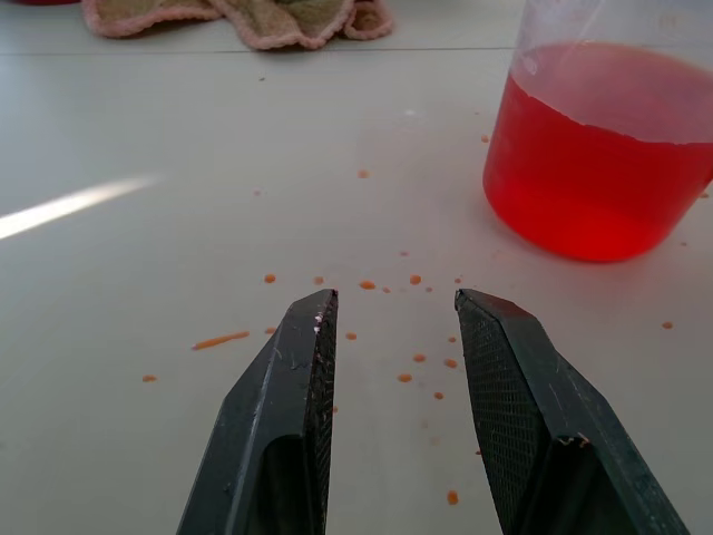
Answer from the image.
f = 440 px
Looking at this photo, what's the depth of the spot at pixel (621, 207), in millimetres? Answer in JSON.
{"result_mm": 158}
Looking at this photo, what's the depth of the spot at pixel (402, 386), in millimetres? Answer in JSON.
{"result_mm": 126}
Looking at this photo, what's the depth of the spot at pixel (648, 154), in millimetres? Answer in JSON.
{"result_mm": 143}
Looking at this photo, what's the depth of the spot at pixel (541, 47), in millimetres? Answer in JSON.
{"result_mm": 145}
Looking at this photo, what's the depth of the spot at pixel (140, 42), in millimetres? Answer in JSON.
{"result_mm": 319}
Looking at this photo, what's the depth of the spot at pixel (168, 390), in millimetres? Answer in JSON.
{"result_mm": 130}
